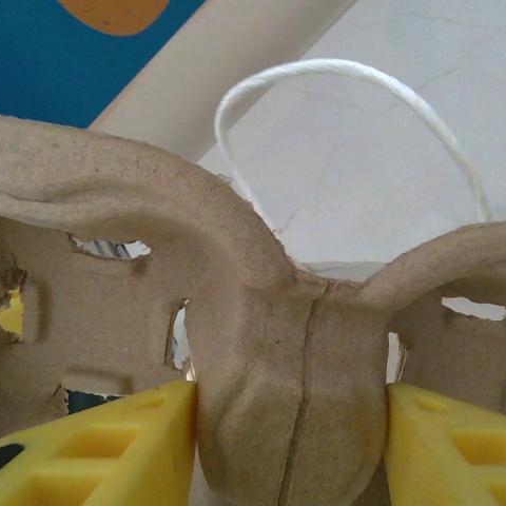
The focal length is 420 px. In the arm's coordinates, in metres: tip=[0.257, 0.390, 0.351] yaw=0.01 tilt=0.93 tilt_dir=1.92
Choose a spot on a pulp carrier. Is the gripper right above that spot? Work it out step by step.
Pulp carrier: at (288, 337)
Where the gripper would land: (291, 401)
Error right in the image: about 0.006 m
Error up in the image: about 0.011 m
Image right, in the arm's axes = (cos(yaw), sin(yaw)) = (cos(0.01), sin(0.01)) = (1.000, 0.010)
Image up, in the arm's axes = (-sin(yaw), cos(yaw)) = (-0.010, 1.000)
Move = error right * image right + error up * image up = 0.006 * (1.000, 0.010) + 0.011 * (-0.010, 1.000) = (0.006, 0.011) m
New position = tip + move = (0.257, 0.390) + (0.006, 0.011) = (0.263, 0.401) m
Distance to move = sqrt(0.006^2 + 0.011^2) = 0.013 m
Lined up (within 0.02 m)? 0.013 < 0.02, so yes
